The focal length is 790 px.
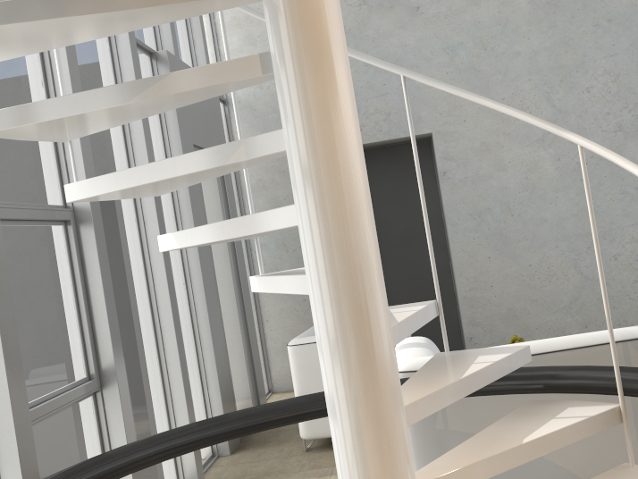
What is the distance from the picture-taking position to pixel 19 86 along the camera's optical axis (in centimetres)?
338

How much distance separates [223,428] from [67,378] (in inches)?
32.7

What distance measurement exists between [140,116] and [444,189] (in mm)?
4942

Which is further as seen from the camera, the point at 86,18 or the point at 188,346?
the point at 188,346

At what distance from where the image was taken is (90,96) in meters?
2.21

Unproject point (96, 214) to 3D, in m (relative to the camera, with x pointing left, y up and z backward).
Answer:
(1.02, 0.12, -3.68)

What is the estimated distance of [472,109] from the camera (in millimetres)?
7004

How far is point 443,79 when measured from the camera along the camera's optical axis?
23.1 ft

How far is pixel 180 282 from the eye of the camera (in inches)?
203

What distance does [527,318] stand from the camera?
6973 millimetres

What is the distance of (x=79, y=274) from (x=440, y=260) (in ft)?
14.4

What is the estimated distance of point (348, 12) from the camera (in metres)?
7.12

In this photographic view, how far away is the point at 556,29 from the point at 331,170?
5610 millimetres

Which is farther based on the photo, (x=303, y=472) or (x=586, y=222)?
(x=586, y=222)

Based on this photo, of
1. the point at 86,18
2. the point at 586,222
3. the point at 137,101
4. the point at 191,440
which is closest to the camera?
the point at 86,18

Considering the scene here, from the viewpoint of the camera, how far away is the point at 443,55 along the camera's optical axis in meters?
7.03

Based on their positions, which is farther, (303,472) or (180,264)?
(180,264)

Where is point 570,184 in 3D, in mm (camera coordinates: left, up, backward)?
(-2225, 486, -6907)

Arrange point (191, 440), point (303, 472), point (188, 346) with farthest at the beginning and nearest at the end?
point (188, 346) → point (303, 472) → point (191, 440)

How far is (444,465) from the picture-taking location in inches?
89.1

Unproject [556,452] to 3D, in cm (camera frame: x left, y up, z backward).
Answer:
(-100, -90, -331)

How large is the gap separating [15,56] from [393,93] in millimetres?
5102

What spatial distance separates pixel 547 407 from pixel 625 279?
15.0 ft
